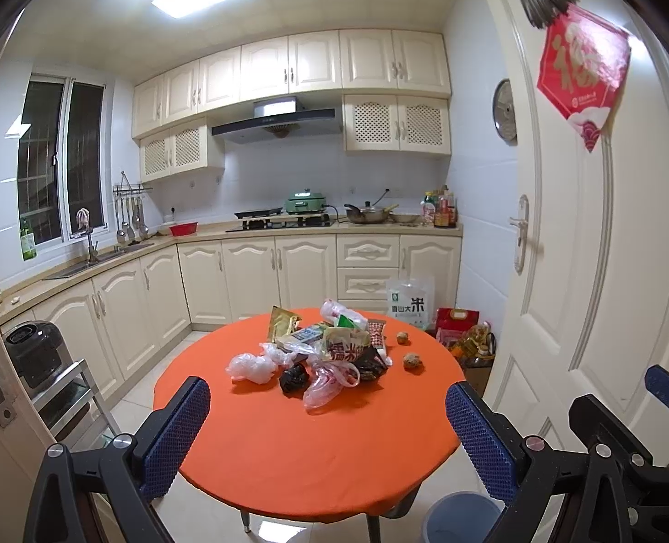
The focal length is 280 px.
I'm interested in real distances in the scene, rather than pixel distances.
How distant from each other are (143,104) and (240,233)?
65.03 inches

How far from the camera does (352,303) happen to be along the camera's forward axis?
1929mm

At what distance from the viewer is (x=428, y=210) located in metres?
1.807

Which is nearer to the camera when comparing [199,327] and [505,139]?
[505,139]

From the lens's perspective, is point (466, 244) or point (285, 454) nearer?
point (285, 454)

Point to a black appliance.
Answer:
(34, 353)

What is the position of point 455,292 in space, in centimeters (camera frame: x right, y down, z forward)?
(80.4, 12.7, 181.5)

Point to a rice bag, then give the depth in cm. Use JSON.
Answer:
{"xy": [410, 303], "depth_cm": 177.2}

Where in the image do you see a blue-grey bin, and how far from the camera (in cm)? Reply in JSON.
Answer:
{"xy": [460, 531], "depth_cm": 55.3}

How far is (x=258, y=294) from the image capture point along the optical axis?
199.3 cm

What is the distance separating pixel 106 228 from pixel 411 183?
2.481m

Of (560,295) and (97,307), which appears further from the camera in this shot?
(97,307)

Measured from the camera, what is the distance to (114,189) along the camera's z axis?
1.832 meters

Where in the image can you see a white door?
(599, 254)

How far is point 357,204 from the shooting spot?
7.500 ft

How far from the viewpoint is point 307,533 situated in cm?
65.2

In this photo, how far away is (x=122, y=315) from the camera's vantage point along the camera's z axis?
1.371 m

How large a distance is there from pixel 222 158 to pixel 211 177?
0.211m

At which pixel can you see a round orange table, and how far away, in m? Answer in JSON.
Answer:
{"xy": [307, 461], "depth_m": 0.298}

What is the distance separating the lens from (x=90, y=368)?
1.066 metres

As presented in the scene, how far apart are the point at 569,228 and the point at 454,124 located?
1.521 meters

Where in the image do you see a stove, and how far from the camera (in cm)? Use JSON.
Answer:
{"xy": [286, 221], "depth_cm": 206.7}

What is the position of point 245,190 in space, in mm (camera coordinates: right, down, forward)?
(-760, -706, 2362)
